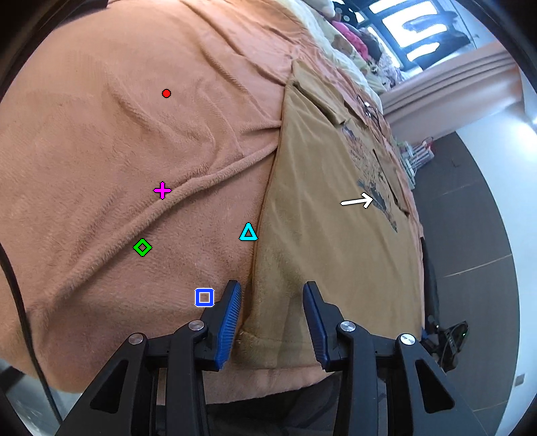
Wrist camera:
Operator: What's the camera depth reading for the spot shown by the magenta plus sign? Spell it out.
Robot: ten centimetres
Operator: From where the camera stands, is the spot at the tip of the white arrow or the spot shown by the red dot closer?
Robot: the spot shown by the red dot
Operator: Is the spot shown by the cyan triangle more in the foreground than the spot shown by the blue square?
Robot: no
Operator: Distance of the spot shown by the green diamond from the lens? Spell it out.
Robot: nine centimetres
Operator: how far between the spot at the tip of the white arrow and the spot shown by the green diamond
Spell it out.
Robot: thirty-three centimetres
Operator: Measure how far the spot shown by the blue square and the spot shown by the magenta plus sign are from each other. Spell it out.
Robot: six centimetres
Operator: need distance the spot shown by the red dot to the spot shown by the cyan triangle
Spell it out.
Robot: thirteen centimetres
